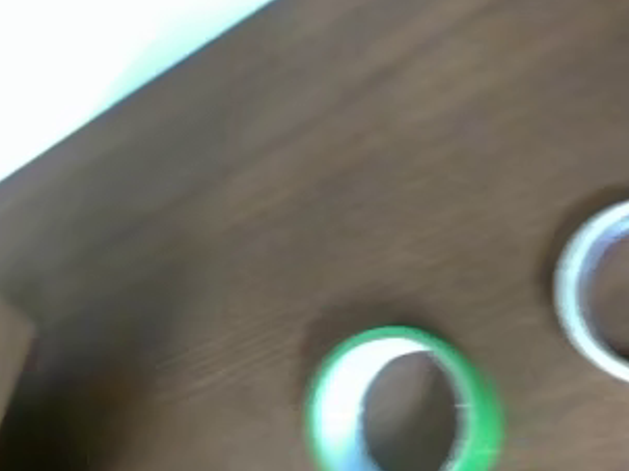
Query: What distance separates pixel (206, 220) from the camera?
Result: 475 millimetres
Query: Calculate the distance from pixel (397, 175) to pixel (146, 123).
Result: 219 millimetres
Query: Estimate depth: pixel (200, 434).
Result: 432 millimetres
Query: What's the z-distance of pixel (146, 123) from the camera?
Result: 530 millimetres
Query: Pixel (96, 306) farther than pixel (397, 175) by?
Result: 90 millimetres
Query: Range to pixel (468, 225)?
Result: 384 millimetres
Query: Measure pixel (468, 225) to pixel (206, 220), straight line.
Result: 187 millimetres
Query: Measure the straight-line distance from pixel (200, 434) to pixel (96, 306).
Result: 136 millimetres
